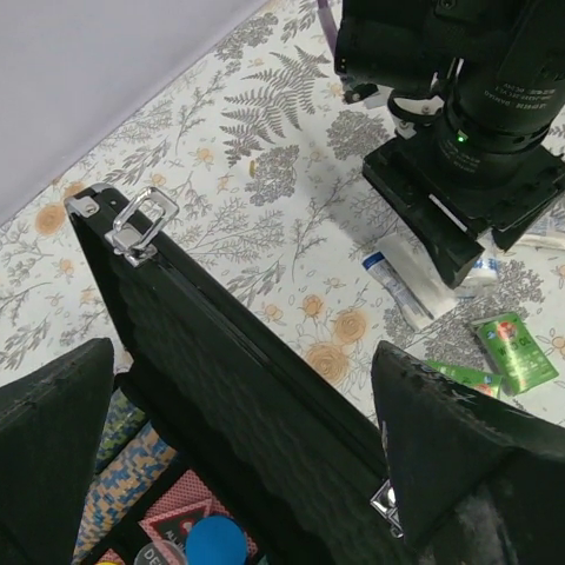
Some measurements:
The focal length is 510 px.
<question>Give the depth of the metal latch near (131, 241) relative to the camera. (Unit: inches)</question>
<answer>Roughly 10.3 inches.</answer>
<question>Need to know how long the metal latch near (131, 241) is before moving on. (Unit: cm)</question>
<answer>Roughly 3.8 centimeters.</answer>
